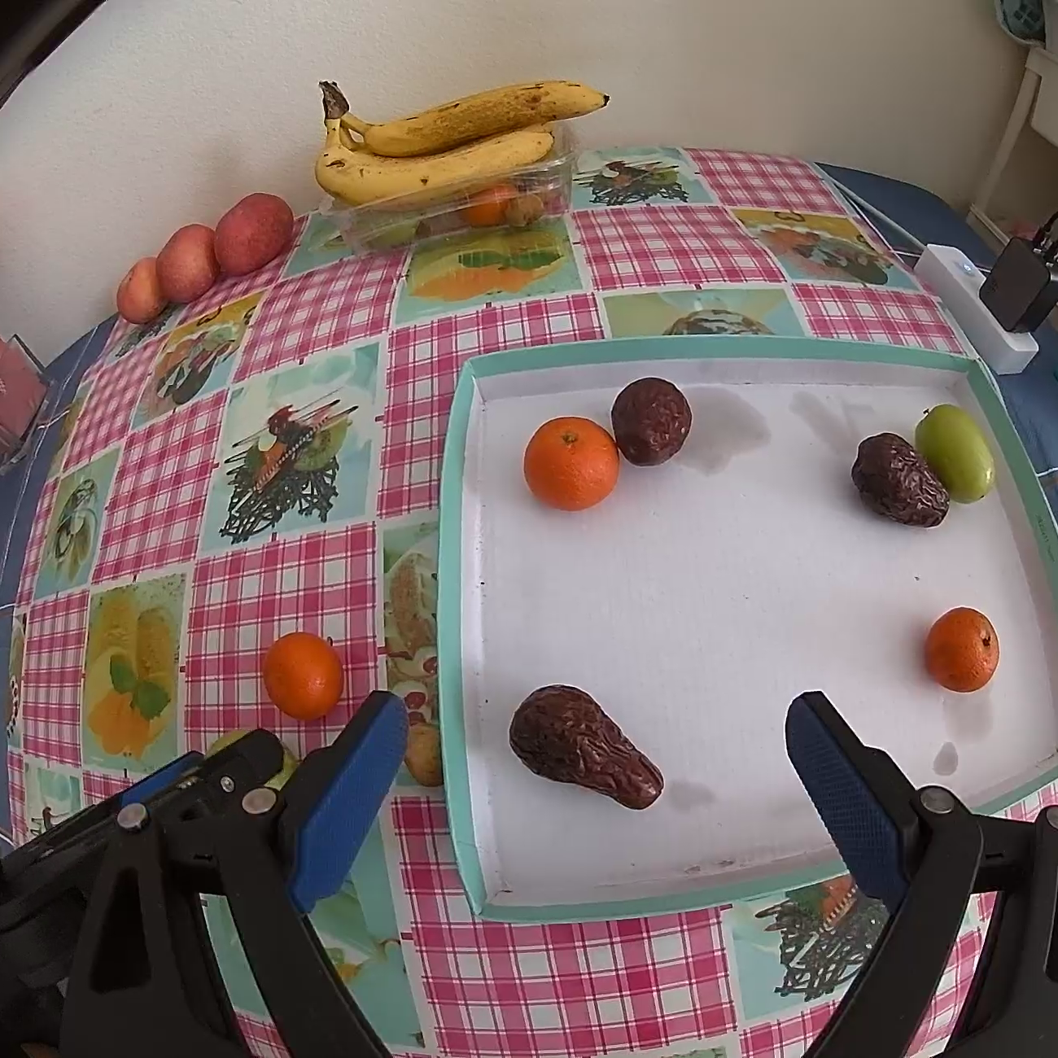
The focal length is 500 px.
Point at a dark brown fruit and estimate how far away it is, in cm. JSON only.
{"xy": [652, 413], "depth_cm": 18.9}
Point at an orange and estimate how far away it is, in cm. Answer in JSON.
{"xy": [570, 456], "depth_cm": 18.3}
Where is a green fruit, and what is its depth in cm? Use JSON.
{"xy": [950, 442], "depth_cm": 18.4}
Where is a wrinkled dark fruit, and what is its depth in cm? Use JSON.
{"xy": [561, 732], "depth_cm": 14.8}
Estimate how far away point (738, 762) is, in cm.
17.0
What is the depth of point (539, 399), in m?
0.231
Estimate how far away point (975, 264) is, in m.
0.299
